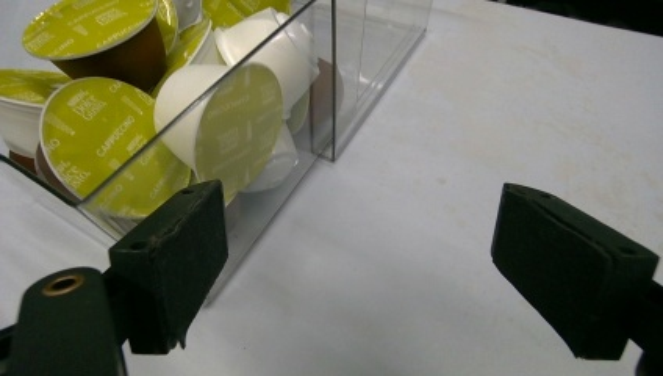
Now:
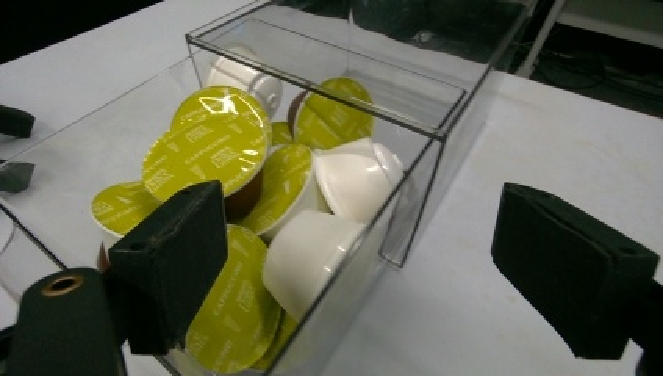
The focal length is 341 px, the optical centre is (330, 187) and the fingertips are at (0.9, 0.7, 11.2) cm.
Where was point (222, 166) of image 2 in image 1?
[106, 23]
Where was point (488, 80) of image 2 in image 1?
out of view
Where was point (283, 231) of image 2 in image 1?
[167, 82]
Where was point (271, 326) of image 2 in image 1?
[176, 186]
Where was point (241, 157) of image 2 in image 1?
[128, 15]
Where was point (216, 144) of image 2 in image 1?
[103, 8]
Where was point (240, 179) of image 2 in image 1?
[124, 33]
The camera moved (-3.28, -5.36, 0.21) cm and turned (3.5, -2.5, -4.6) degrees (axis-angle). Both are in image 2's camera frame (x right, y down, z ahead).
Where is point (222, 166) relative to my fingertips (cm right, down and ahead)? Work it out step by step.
Match in image 1: (106, 23)
Lens distortion: small
With the camera's turn undone = (106, 23) rotated by (-3.5, 2.5, 4.6) degrees = (145, 36)
Disparity in y = 36 - 166 = -130 px
Pixels from centre = 36 - 187 = -151 px
Depth = (focal length · move down - pixels from centre · move ahead) / disparity = (341 · (-5.36) - (-151) · 0.21) / (-130) = (-1827.76 - (-31.71)) / (-130) = -1796.05 / (-130) = 13.8 cm
Right of the camera = (x - centre x) · depth / focal length = (222 - 330) · 13.8 / 341 = -4.4 cm
Down from the camera = (y - centre y) · depth / focal length = (166 - 187) · 13.8 / 341 = -0.8 cm
From the fingertips = (right, down, depth) - fingertips = (-4.4, -0.8, 13.8) - (0.9, 0.7, 11.2) = (-5.3, -1.5, 2.6) cm
If I closed now, would that point be between the fingertips? no
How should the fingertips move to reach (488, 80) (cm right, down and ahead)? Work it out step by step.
Match in image 1: out of view, so can't triangulate
Depth by eye ≈ 18.4 cm
Right of the camera = (x - centre x) · depth / focal length = (488 - 330) · 18.4 / 341 = 8.5 cm
Down from the camera = (y - centre y) · depth / focal length = (80 - 187) · 18.4 / 341 = -5.8 cm
From the fingertips = (right, down, depth) - fingertips = (8.5, -5.8, 18.4) - (0.9, 0.7, 11.2) = (7.6, -6.5, 7.2) cm
If I closed now, would that point be between the fingertips? no
